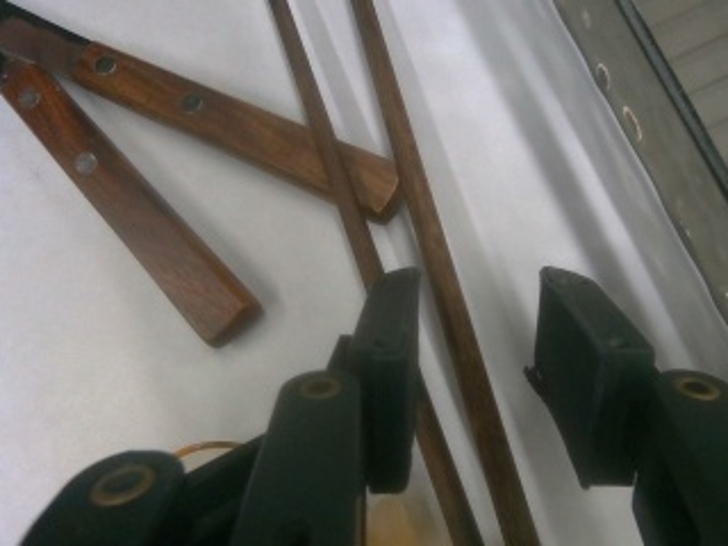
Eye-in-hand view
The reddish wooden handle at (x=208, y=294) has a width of 14 millimetres.
